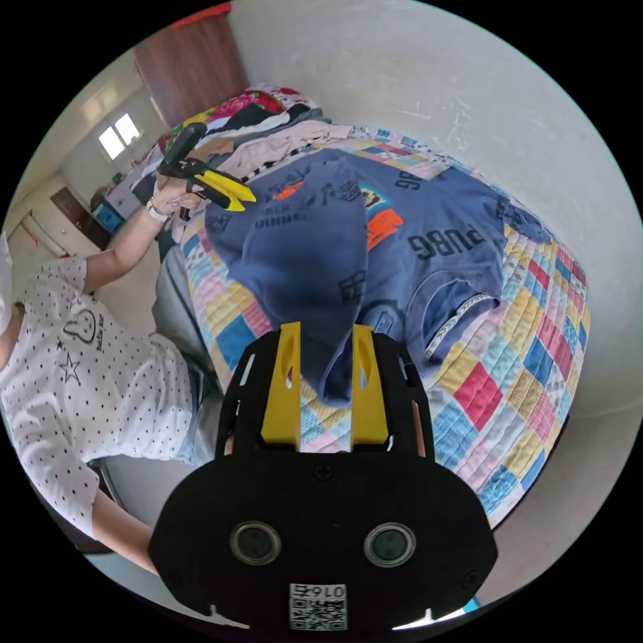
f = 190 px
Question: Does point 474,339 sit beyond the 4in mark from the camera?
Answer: Yes

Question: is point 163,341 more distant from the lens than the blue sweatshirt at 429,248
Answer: Yes

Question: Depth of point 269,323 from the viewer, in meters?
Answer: That's 0.257m.

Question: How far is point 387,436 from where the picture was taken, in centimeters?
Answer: Estimated at 5.8cm.

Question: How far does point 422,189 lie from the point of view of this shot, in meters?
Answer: That's 0.331m.

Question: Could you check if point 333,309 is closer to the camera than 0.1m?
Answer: No

